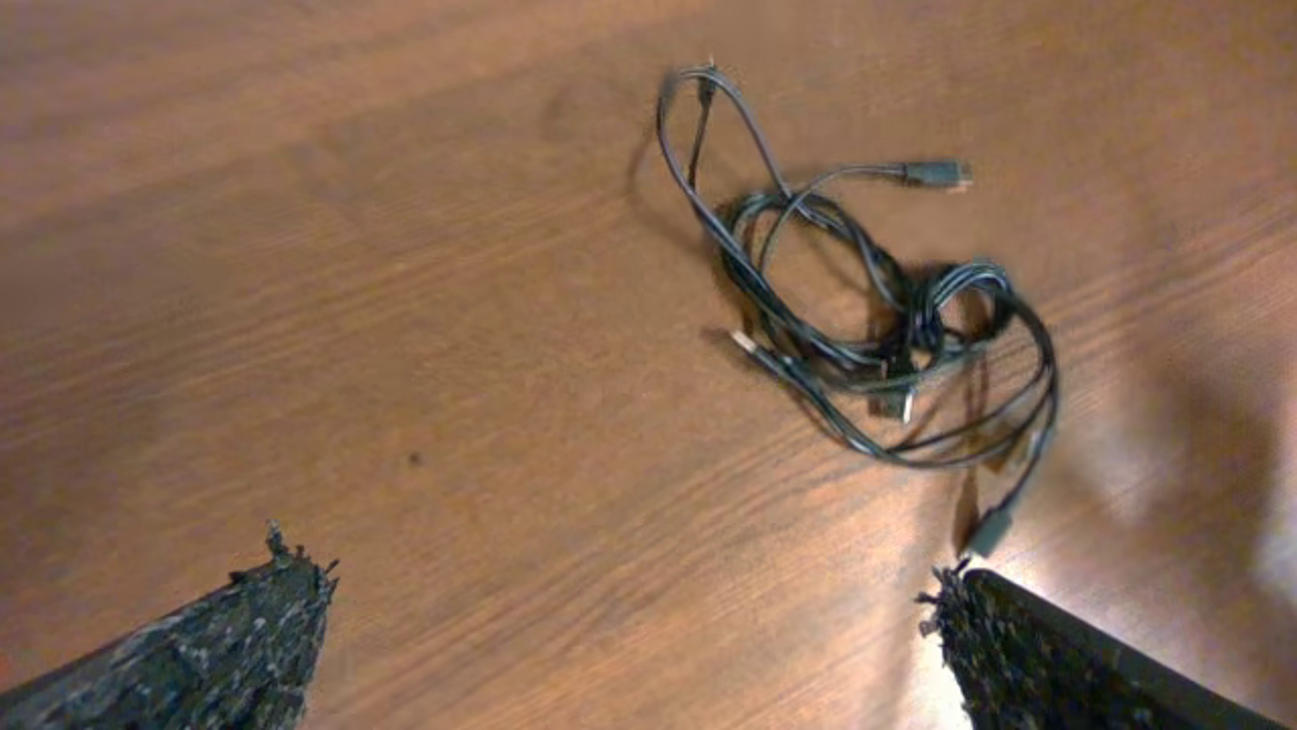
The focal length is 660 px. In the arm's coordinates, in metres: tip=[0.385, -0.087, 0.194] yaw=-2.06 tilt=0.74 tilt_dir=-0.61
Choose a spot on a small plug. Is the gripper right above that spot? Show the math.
Small plug: pixel (943, 173)
Spot straight below the gripper: (595, 569)
Error right in the picture ~ 0.185 m
Error up in the picture ~ 0.211 m
Picture right, in the arm's axes = (cos(yaw), sin(yaw)) = (cos(-2.06), sin(-2.06)) = (-0.470, -0.883)
Picture up, in the arm's axes = (-sin(yaw), cos(yaw)) = (0.883, -0.470)
Move = error right * picture right + error up * picture up = 0.185 * (-0.470, -0.883) + 0.211 * (0.883, -0.470) = (0.099, -0.263) m
Target = tip + move = (0.385, -0.087) + (0.099, -0.263) = (0.484, -0.350) m
Length of the move = sqrt(0.099**2 + (-0.263)**2) = 0.281 m
Lined up (within 0.02 m)? 0.281 >= 0.02, so no
